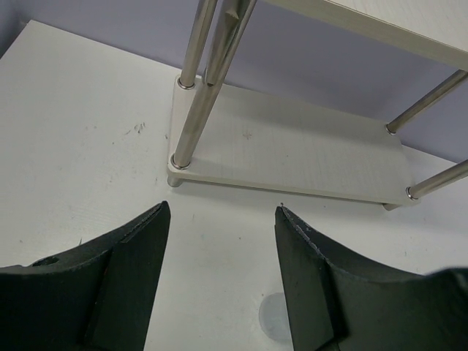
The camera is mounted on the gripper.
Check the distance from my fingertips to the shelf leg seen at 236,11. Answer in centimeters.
Around 16.6 centimeters
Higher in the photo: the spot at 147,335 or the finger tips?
The finger tips
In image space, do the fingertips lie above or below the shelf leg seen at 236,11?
Below
